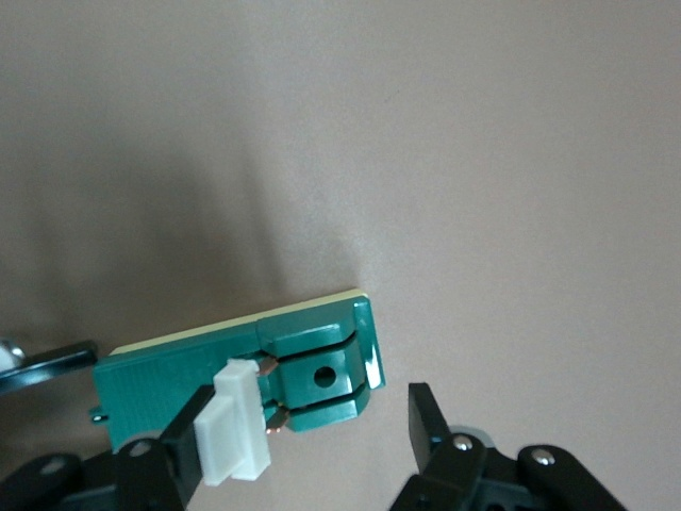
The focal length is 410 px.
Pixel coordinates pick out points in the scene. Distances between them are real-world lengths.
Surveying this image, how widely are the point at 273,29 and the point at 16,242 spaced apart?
15.1cm

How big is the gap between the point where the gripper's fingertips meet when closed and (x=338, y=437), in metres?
0.06

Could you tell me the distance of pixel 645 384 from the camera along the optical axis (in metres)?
0.25

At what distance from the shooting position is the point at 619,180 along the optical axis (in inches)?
9.32

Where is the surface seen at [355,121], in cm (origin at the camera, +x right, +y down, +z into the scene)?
(0.6, -6.7, 20.5)

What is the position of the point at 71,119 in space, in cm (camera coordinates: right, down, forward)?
(-12.0, -6.1, 18.0)

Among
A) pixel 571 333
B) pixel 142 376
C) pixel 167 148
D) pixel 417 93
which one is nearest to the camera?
pixel 142 376

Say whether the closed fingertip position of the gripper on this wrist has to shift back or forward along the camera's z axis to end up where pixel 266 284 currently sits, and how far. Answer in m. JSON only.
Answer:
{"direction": "forward", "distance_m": 0.038}

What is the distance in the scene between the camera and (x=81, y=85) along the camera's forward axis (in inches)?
7.09

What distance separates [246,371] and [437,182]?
13.5 centimetres

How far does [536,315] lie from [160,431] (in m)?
0.20

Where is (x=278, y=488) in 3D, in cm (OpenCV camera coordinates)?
(-3.3, 11.9, 21.0)

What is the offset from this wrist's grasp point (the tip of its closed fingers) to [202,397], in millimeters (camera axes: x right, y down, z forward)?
(-39, -10, -19)

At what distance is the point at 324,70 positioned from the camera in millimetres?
200

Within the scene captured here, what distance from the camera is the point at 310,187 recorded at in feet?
0.67

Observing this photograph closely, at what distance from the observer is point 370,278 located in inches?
8.34

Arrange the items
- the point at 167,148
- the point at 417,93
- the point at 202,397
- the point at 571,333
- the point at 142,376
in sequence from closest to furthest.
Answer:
the point at 202,397 → the point at 142,376 → the point at 167,148 → the point at 417,93 → the point at 571,333

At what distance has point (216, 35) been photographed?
190mm

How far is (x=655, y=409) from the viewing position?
0.25m

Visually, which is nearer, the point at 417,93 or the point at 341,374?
the point at 341,374

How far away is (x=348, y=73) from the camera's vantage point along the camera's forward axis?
203 millimetres

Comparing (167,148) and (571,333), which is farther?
(571,333)

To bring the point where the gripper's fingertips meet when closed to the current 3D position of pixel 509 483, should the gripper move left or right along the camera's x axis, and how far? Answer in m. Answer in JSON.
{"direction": "right", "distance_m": 0.052}

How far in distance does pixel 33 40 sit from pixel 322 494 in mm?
253

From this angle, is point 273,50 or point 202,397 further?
point 273,50

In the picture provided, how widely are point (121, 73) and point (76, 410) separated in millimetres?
154

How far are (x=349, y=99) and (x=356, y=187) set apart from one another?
4.4cm
